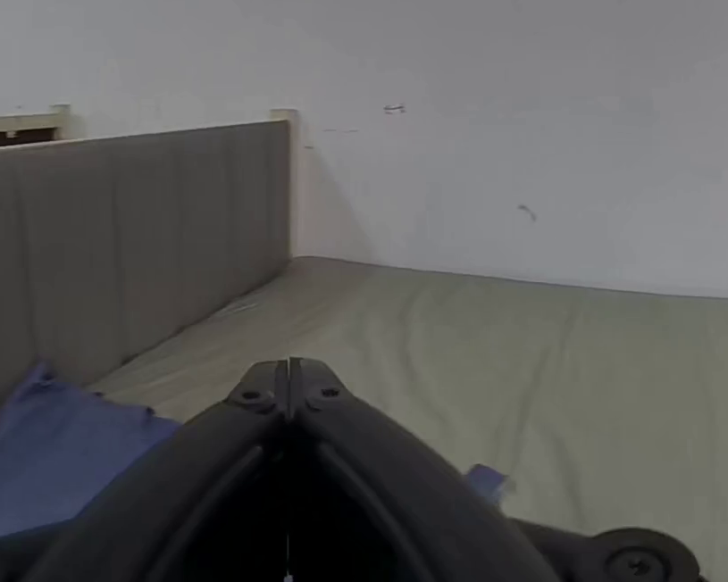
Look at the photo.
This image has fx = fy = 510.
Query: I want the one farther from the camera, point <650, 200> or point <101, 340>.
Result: Point <650, 200>.
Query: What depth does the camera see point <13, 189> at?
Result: 0.500 metres.
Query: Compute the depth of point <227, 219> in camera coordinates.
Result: 0.984 metres.
